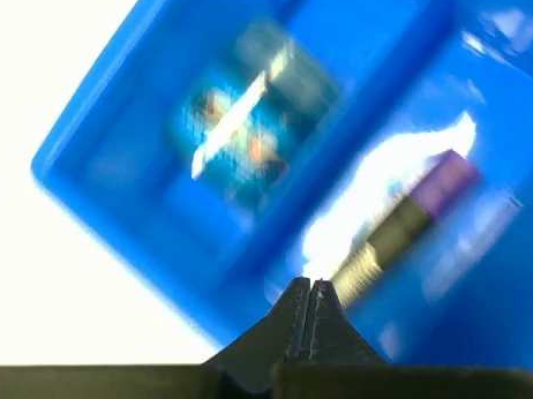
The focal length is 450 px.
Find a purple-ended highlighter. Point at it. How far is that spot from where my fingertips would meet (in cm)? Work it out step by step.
Where the fingertips would meet: pixel (312, 289), depth ≈ 14.9 cm
Purple-ended highlighter: pixel (413, 217), depth ≈ 22.0 cm
Forward = object depth - fingertip depth = 22.0 - 14.9 = 7.1 cm
Right of the fingertips ≈ 4.6 cm
Down from the fingertips ≈ -2.7 cm
Straight-line distance = sqrt(forward^2 + right^2 + down^2) = sqrt(7.1^2 + 4.6^2 + (-2.7)^2) = 8.9 cm
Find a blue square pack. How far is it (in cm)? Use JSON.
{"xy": [250, 113], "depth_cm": 18.6}
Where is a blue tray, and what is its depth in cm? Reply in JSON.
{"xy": [96, 155], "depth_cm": 20.3}
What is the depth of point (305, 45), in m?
0.245
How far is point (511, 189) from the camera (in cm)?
22.6
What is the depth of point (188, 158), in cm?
19.3
